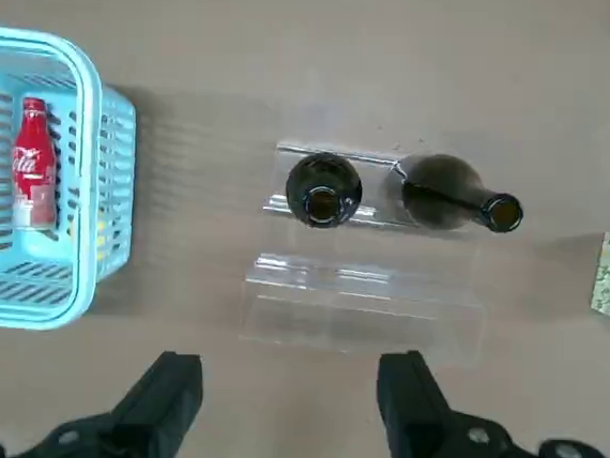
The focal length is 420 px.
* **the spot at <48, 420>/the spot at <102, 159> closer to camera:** the spot at <102, 159>
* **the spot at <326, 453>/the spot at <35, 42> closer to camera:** the spot at <35, 42>
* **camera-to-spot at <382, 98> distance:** 59 cm
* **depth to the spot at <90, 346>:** 67 cm
